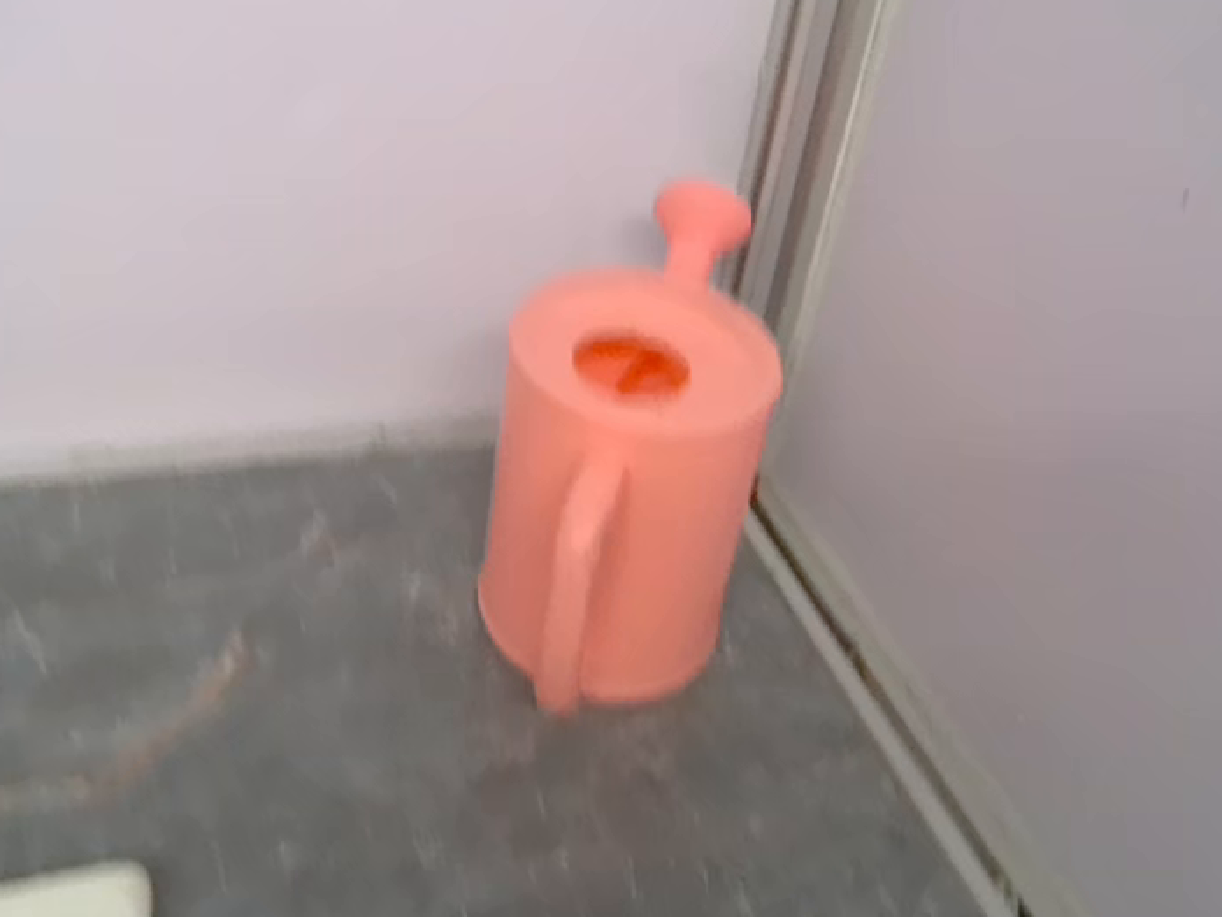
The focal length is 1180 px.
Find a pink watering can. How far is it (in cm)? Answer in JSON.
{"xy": [629, 522], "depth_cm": 39.2}
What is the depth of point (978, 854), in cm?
41.2
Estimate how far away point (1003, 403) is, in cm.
44.7
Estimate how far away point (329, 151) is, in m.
0.502
